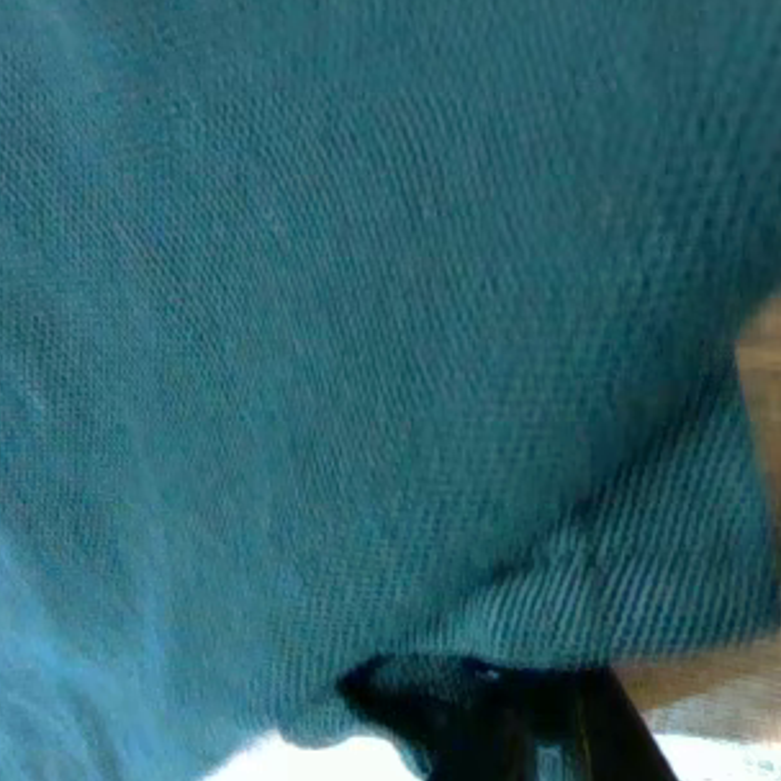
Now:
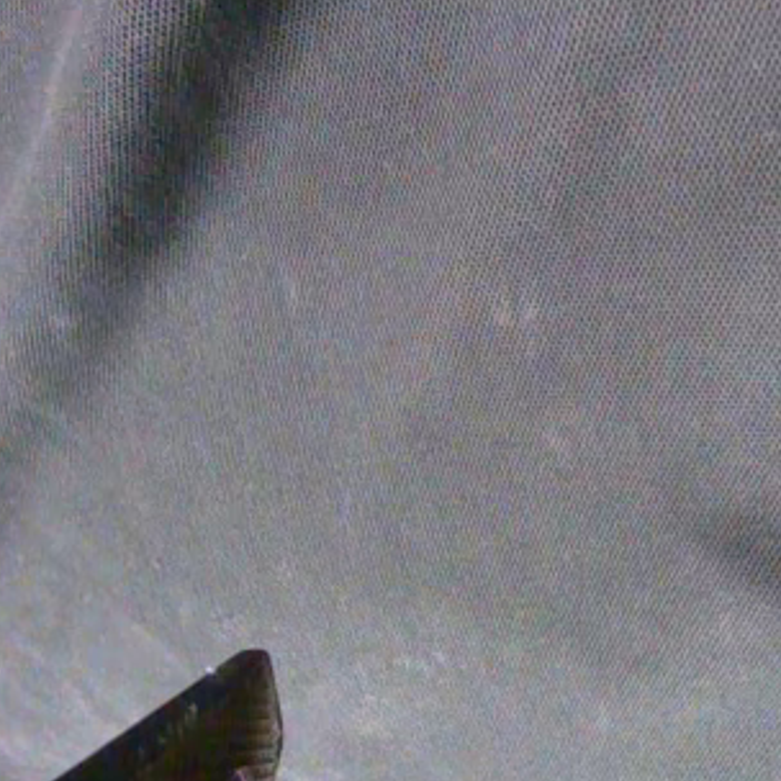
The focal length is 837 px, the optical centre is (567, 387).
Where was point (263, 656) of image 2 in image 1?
on the gripper
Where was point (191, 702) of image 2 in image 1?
on the gripper
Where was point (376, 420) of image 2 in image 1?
hidden
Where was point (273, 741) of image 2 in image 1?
on the gripper
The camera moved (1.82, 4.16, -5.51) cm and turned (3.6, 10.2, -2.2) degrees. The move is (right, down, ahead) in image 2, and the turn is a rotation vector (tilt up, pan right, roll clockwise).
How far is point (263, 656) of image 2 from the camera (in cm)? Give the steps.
Match in image 1: it moves with the camera, so can't triangulate
Estimated depth ≈ 9.1 cm
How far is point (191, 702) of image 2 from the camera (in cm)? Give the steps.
Match in image 1: it moves with the camera, so can't triangulate
Estimated depth ≈ 7.6 cm
